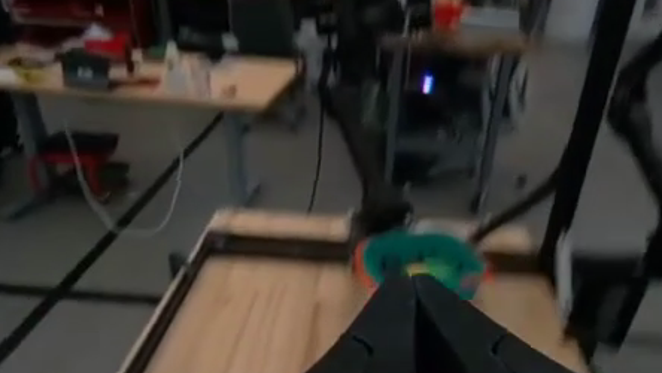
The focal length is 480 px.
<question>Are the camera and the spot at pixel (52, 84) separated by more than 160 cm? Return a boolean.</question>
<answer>true</answer>
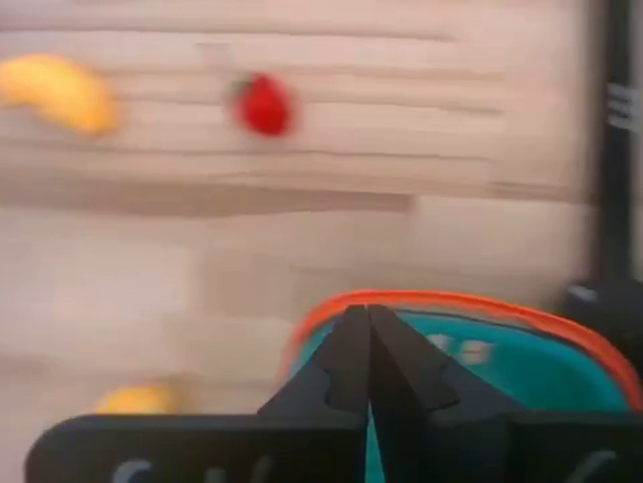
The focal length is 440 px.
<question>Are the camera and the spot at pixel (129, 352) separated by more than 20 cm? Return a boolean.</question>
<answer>true</answer>
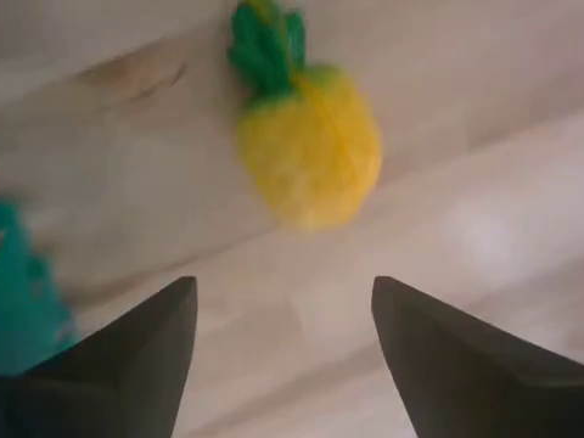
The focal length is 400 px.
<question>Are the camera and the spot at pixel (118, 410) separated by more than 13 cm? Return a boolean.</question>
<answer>false</answer>
